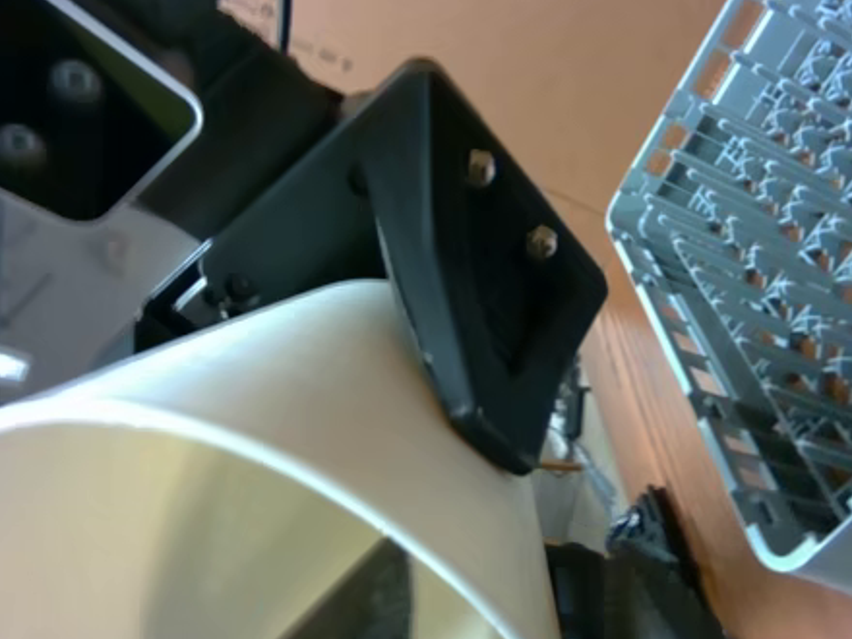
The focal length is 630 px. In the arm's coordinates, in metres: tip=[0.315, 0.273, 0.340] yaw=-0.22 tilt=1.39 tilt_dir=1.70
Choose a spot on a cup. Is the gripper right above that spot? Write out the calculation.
Cup: pixel (182, 517)
Where the gripper would land: right of the picture
Error right in the picture ≈ -0.037 m
Error up in the picture ≈ 0.013 m
Picture right, in the arm's axes = (cos(yaw), sin(yaw)) = (cos(-0.22), sin(-0.22)) = (0.976, -0.218)
Picture up, in the arm's axes = (-sin(yaw), cos(yaw)) = (0.218, 0.976)
Move = error right × picture right + error up × picture up = -0.037 × (0.976, -0.218) + 0.013 × (0.218, 0.976) = (-0.033, 0.021) m
Goal = tip + move = (0.315, 0.273) + (-0.033, 0.021) = (0.282, 0.294) m
Length of the move = √((-0.033)² + 0.021²) = 0.039 m
Lined up (within 0.02 m)? 0.039 ≥ 0.02, so no
